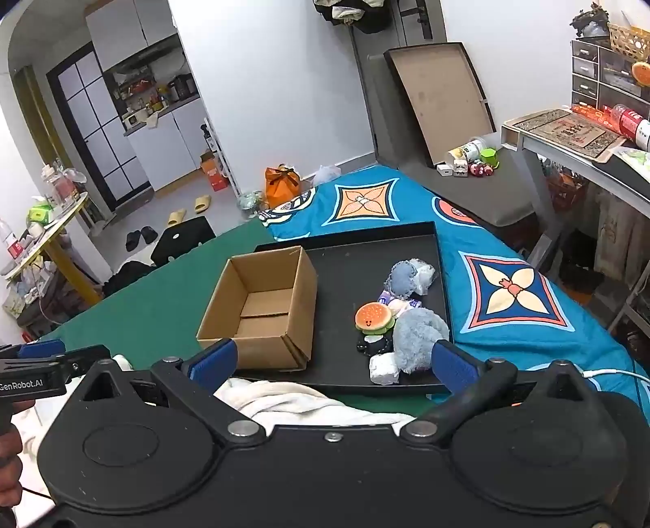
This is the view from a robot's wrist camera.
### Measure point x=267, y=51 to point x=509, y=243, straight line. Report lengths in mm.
1488 millimeters.

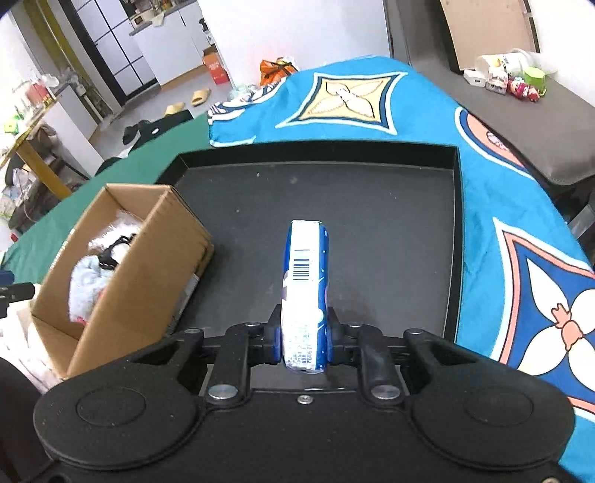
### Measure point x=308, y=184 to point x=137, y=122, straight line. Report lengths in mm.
2374 millimeters.

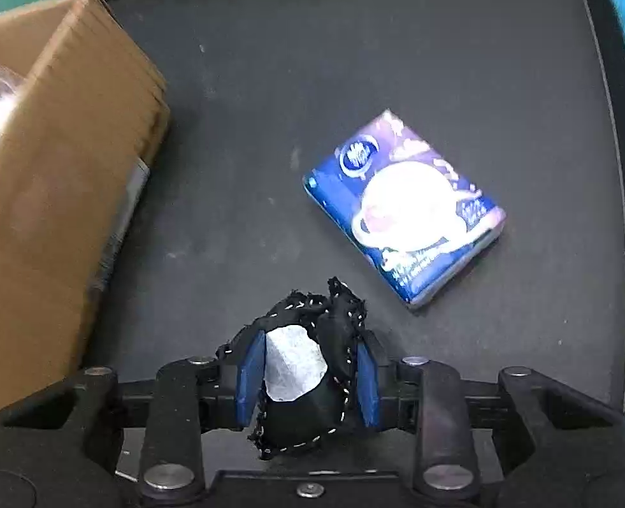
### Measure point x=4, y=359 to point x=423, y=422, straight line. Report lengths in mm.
166 millimeters.

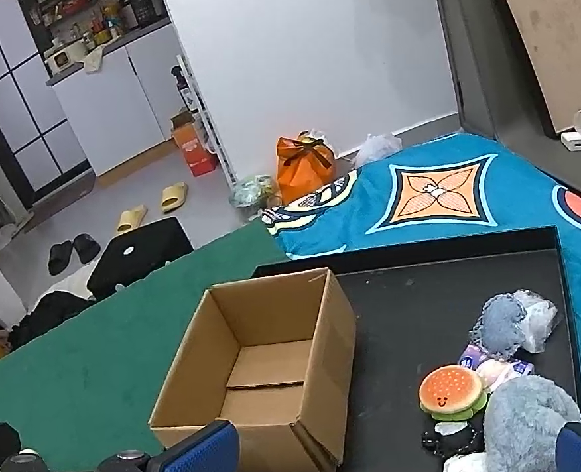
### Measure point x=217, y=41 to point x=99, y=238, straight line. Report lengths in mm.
1169 millimeters.

